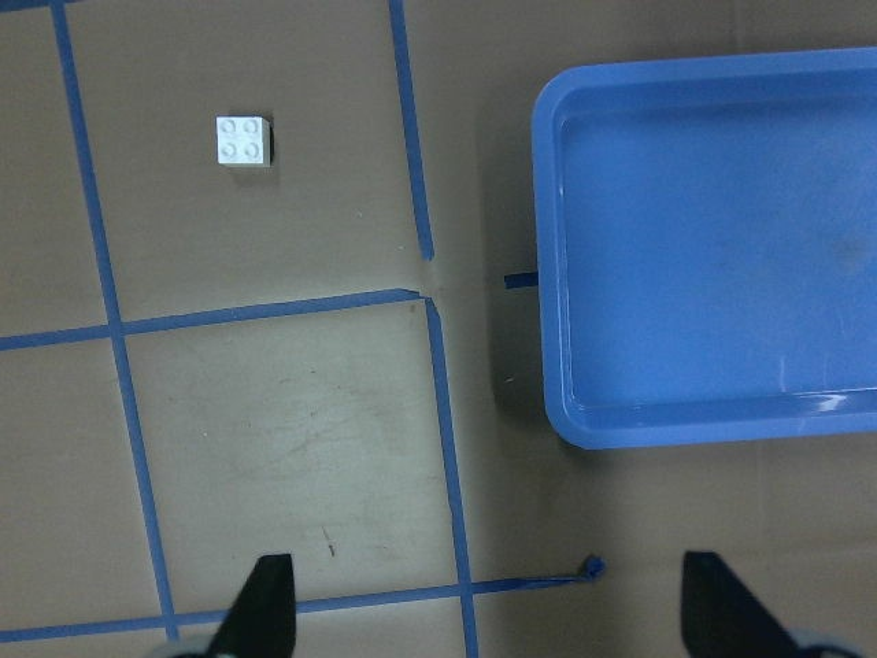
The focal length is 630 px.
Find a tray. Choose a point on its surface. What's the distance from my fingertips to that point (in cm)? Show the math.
Where the fingertips would meet: pixel (491, 559), depth ≈ 16.0 cm
Tray: pixel (711, 261), depth ≈ 47.0 cm
Ahead = object depth - fingertip depth = 47.0 - 16.0 = 31.0 cm
Right of the fingertips ≈ 18.7 cm
Down from the fingertips ≈ -10.8 cm
Distance = √(ahead² + right² + down²) = √(31.0² + 18.7² + (-10.8)²) = 37.8 cm
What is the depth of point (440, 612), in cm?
51.1
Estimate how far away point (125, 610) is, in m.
0.514
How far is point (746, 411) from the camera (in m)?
0.469
